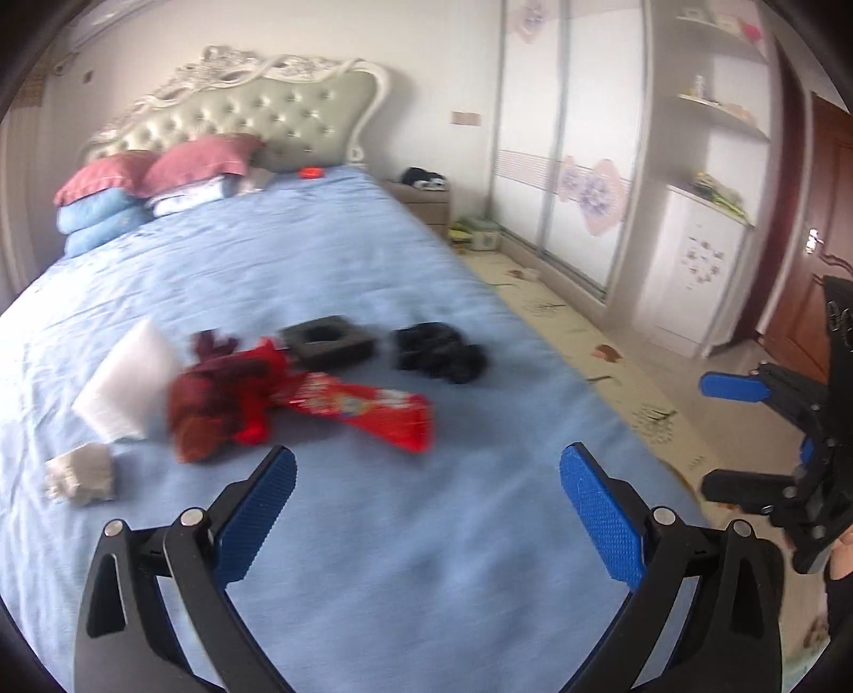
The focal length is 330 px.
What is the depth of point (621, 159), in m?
1.030
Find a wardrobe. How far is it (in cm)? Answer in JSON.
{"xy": [560, 160], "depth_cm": 138.5}
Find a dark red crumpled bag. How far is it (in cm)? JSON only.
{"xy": [214, 405], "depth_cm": 17.7}
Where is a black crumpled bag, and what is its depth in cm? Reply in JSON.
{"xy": [440, 352], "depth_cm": 24.9}
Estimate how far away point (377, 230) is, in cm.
61.3
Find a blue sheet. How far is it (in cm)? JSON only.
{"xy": [373, 533], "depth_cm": 16.0}
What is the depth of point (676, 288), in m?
1.132
